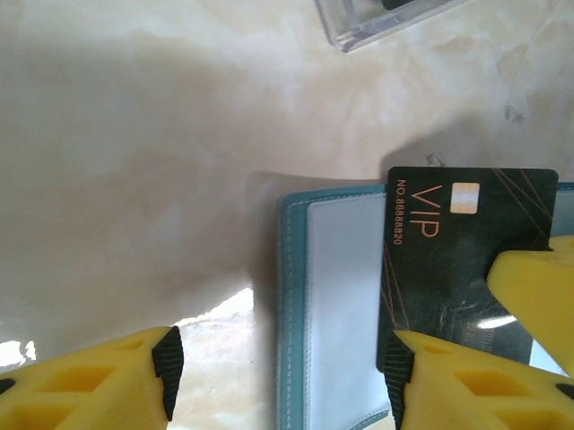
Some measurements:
For my depth test, please say which of the spot at 136,144 and the black VIP card seen at 466,242 is the farther object.

The black VIP card seen at 466,242.

For my depth test, please say which of the open teal card holder seen at 335,296 and the spot at 169,95 is the farther object.

The open teal card holder seen at 335,296.

For my depth test, please say which of the spot at 184,229 and the spot at 44,391 is the farther object.

The spot at 184,229.

For my depth test, please say which of the spot at 497,90 and the spot at 100,233 is the farther object.

The spot at 497,90.

In this image, is the spot at 186,172 over 20 cm away from the camera? (yes/no)

No.

The black VIP card seen at 466,242 to the open teal card holder seen at 335,296, how far?

5.1 cm.

